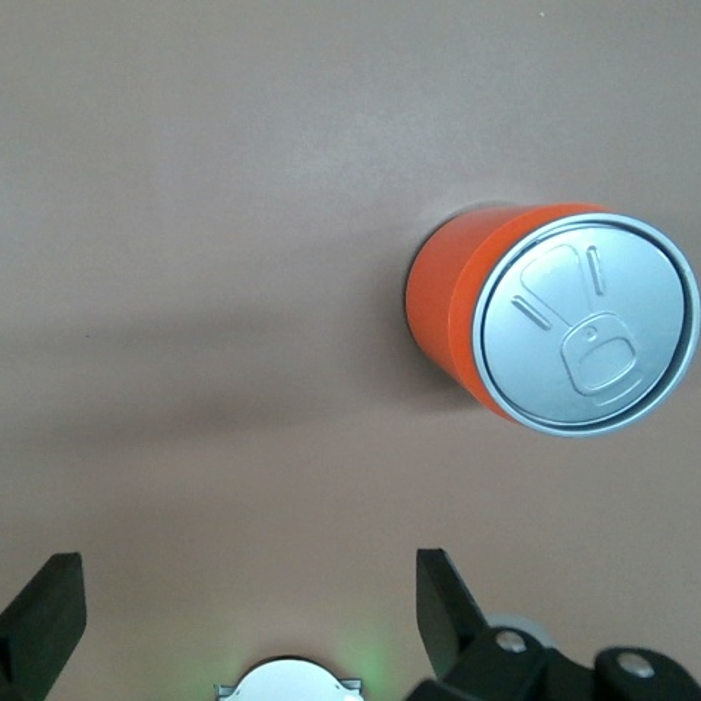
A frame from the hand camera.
Q: Looking at the wrist feed, should the fingers be moved up or down to point at the orange can? Answer in a sentence.
A: Judging by the wrist camera, the tool tip reaches alignment with the orange can by moving up.
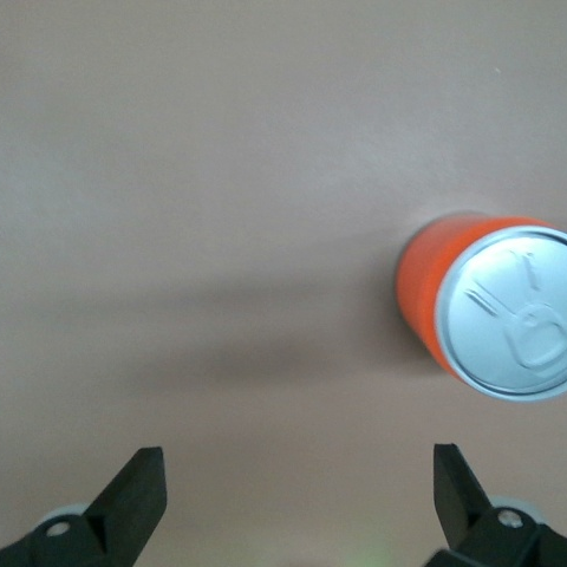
Q: Looking at the wrist feed, should the fingers be moved up or down to point at the orange can? Answer in a sentence.
A: Judging by the wrist camera, the tool tip reaches alignment with the orange can by moving up.
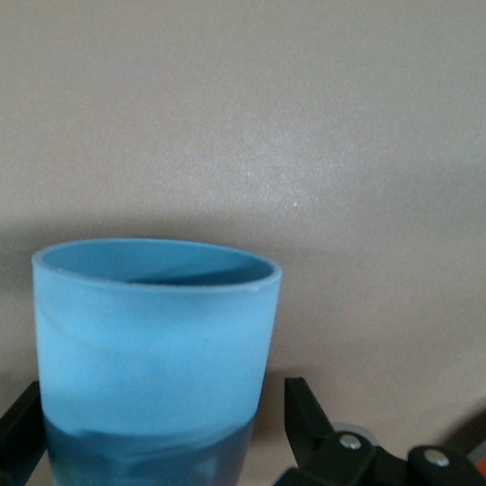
Q: Looking at the wrist feed, should the fingers be moved up or down to point at the cup? Answer in a sentence.
A: Judging by the wrist camera, the tool tip reaches alignment with the cup by moving up.
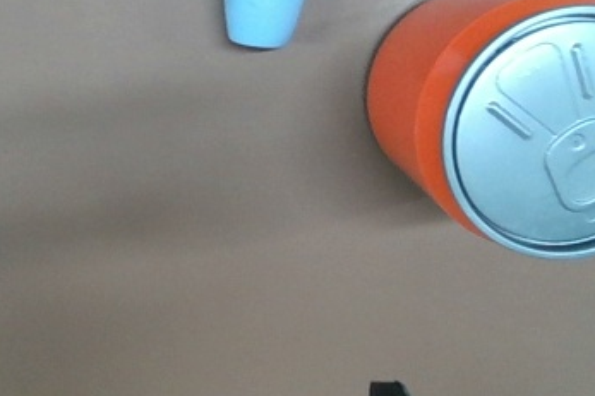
Q: Looking at the wrist feed, should the fingers be moved up or down to point at the orange can? Answer in a sentence.
A: Judging by the wrist camera, the tool tip reaches alignment with the orange can by moving up.
